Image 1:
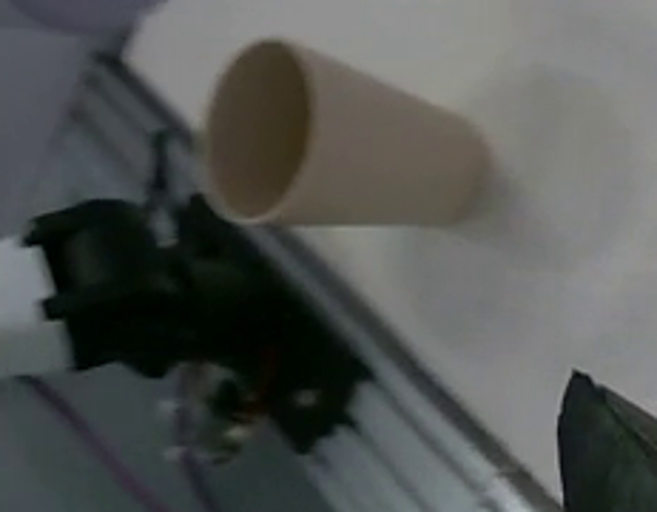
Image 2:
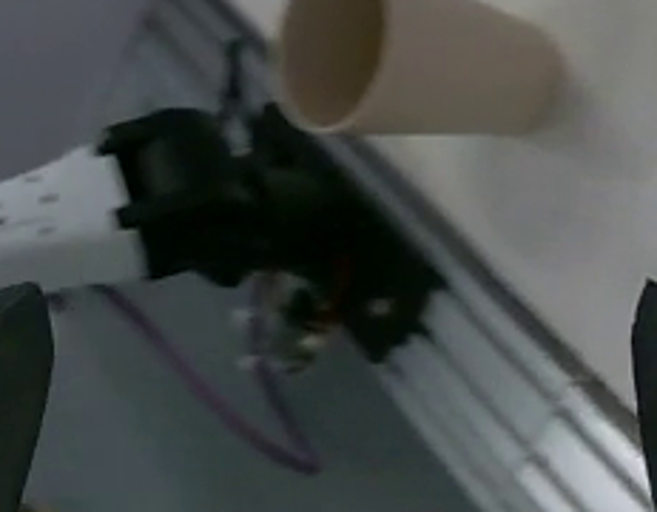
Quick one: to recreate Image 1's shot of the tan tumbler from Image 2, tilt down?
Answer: no
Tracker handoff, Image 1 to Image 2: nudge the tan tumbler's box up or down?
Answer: up
